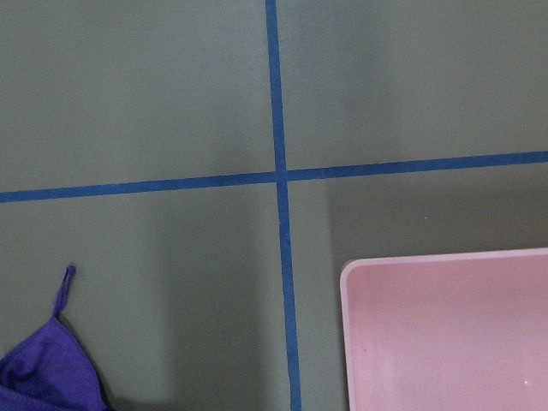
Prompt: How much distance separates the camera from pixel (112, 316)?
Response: It's roughly 37.5cm from the lens.

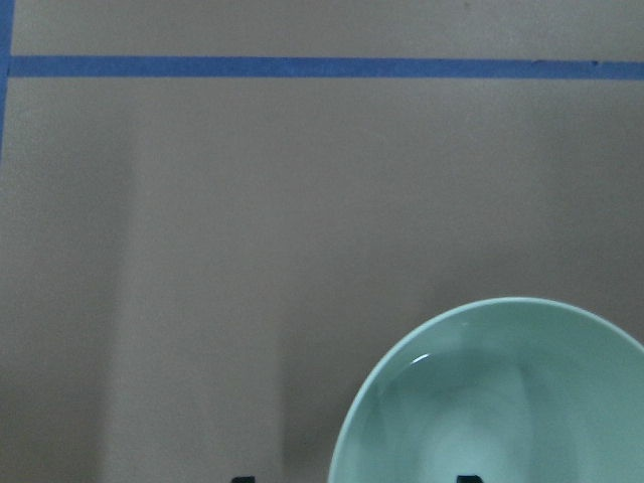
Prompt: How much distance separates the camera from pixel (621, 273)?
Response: It's roughly 19.8cm from the lens.

